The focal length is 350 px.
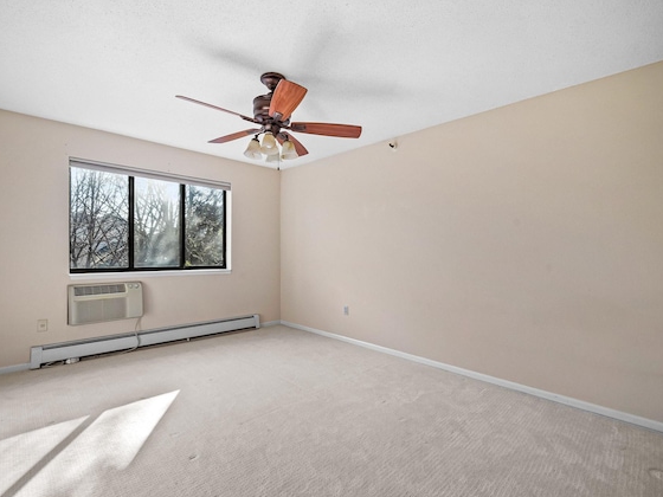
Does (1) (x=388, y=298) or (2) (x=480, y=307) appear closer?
(2) (x=480, y=307)

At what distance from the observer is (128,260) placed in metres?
3.93

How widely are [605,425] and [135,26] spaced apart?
372 centimetres

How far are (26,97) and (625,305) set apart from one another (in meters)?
4.71

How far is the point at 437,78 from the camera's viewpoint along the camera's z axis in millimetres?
2512

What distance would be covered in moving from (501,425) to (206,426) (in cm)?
187

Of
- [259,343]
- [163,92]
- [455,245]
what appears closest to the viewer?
[163,92]

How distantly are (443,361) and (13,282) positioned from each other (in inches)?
157

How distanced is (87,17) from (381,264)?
10.1 feet

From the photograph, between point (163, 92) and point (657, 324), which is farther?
point (163, 92)

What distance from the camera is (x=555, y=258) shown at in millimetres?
2646

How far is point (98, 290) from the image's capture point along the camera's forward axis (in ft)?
11.7

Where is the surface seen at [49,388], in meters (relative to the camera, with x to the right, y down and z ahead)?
(-2.24, 1.11, 2.76)

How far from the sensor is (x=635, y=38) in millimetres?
2020

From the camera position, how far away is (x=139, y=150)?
3.85m

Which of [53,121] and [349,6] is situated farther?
[53,121]

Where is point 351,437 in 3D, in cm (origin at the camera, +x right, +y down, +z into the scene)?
(12, 113, 210)

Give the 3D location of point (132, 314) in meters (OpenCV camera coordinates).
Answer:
(-2.14, 0.71, 3.75)

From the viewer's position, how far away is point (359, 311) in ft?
13.5

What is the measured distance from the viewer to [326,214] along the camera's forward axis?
4.51m

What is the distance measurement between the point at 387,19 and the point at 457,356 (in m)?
2.71

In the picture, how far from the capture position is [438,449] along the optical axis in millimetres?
1978

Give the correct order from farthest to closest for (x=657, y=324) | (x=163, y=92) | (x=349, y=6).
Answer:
1. (x=163, y=92)
2. (x=657, y=324)
3. (x=349, y=6)
